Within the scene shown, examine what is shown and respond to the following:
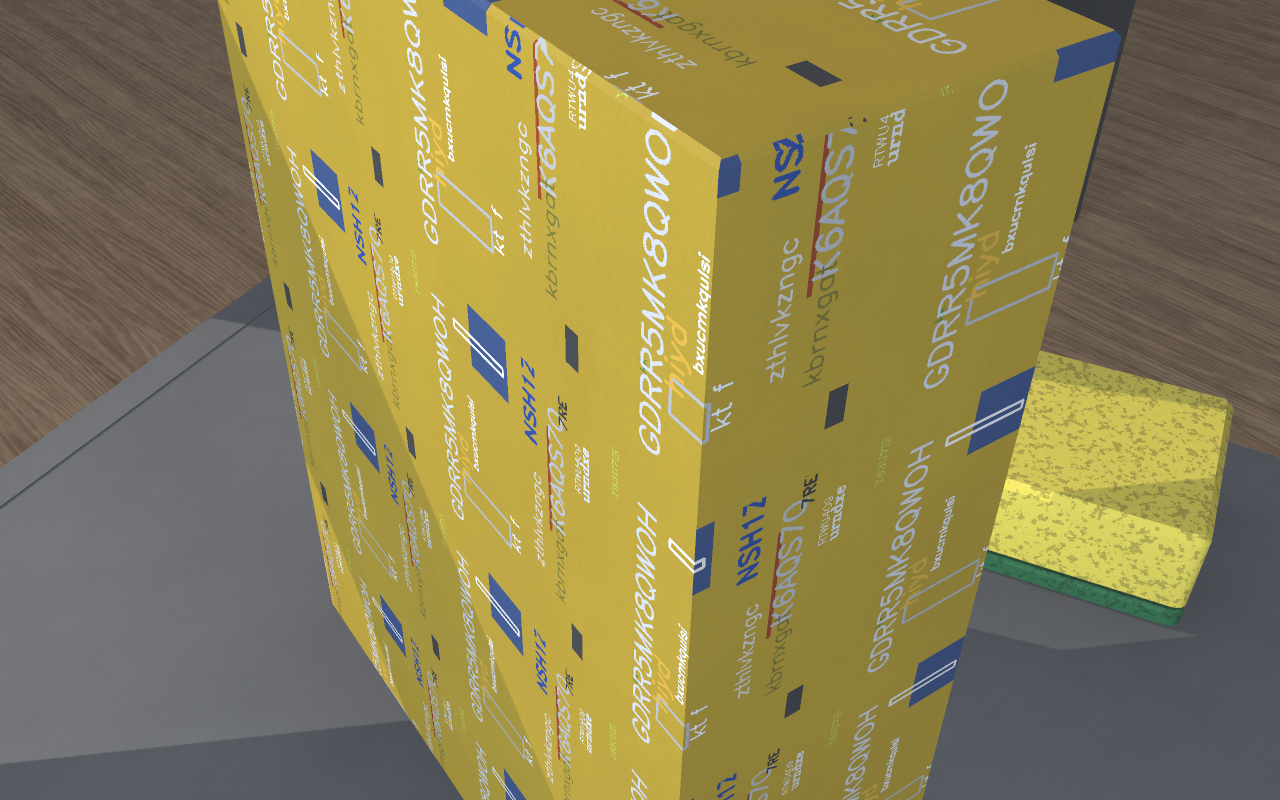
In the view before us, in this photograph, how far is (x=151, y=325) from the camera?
8.321 ft

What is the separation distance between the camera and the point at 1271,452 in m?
2.300

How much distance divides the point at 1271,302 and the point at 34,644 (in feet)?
9.051

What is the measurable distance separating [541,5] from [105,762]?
9.05 inches

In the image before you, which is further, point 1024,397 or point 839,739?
point 839,739

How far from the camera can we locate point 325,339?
260 mm

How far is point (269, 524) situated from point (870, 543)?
23.1 centimetres

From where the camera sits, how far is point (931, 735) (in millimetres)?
230

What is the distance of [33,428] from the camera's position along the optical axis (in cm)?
229.1

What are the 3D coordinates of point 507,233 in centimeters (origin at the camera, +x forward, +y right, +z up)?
(17.0, -1.7, 2.2)

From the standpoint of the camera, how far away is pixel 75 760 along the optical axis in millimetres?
305

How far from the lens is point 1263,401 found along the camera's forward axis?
7.916 feet

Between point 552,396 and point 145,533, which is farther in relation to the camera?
point 145,533

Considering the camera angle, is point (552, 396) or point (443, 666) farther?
point (443, 666)

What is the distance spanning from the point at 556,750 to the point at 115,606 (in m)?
0.167

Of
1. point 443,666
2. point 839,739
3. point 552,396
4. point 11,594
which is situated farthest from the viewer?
point 11,594

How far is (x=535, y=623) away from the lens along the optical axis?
0.701 ft

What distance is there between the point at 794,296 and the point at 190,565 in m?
0.260

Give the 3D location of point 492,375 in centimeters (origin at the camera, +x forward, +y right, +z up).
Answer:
(19.1, -2.2, 0.4)

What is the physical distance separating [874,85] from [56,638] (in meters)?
0.278

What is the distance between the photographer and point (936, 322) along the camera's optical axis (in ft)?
0.526

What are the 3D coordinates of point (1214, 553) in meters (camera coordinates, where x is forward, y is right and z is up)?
(0.364, 0.160, -0.043)

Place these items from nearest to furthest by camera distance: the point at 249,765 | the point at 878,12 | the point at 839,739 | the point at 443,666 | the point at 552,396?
the point at 878,12, the point at 552,396, the point at 839,739, the point at 443,666, the point at 249,765
